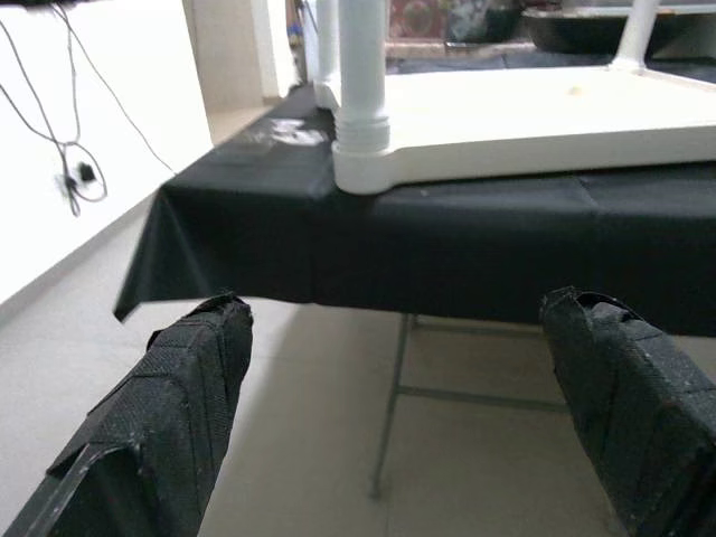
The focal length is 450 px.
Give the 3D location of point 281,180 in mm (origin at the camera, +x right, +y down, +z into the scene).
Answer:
(-68, -72, 402)

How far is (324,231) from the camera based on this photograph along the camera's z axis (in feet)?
1.214

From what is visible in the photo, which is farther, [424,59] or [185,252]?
[424,59]

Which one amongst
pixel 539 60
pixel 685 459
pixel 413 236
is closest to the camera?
pixel 685 459

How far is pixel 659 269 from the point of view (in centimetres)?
32.8

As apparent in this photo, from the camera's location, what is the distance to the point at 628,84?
0.621 metres

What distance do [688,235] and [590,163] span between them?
103 mm

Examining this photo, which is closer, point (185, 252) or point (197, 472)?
point (197, 472)

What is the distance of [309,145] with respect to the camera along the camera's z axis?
49.6 cm

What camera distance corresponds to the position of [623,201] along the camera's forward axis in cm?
34.0

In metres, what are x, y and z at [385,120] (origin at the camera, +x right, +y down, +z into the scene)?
(0.020, -0.105, 0.336)

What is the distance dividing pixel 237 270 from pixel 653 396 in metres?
0.365

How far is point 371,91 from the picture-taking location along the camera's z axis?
1.077 feet

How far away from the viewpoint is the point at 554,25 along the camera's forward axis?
100.5cm

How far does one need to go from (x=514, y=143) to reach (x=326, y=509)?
0.748 m

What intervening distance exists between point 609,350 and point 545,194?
0.307 meters

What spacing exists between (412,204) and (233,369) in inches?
11.05

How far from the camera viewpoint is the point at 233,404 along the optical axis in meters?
0.091

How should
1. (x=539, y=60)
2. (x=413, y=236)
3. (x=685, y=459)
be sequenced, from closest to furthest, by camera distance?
(x=685, y=459), (x=413, y=236), (x=539, y=60)

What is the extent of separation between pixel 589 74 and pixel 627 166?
1.195ft

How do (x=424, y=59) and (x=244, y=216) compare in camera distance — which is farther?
(x=424, y=59)

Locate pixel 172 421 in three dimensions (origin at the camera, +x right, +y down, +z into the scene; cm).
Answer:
(-2.7, 2.3, 6.6)

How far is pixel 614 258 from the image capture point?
1.087 feet
